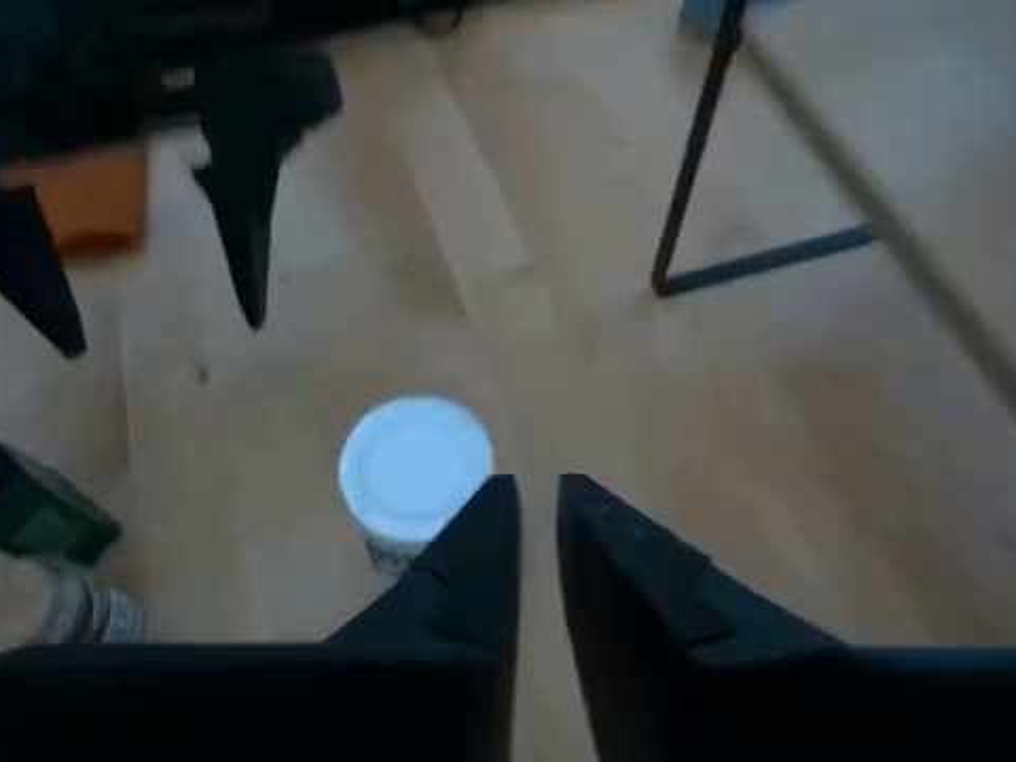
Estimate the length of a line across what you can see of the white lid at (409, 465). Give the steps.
Actual span ≈ 4.5 cm
Opposite edges: (359, 519), (464, 406)
Span in the image = sqrt((464 - 359)^2 + (519 - 406)^2) = 154 px
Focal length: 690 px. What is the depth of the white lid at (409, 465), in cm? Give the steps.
Depth = focal length * actual span / span in the image = 690 * 4.5 / 154 = 20.2 cm
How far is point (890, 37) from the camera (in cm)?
22.5
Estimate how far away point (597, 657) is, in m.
0.082
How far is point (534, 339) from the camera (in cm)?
34.5
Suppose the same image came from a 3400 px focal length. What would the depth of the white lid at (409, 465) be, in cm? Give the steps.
Depth = focal length * actual span / span in the image = 3400 * 4.5 / 154 = 99.4 cm
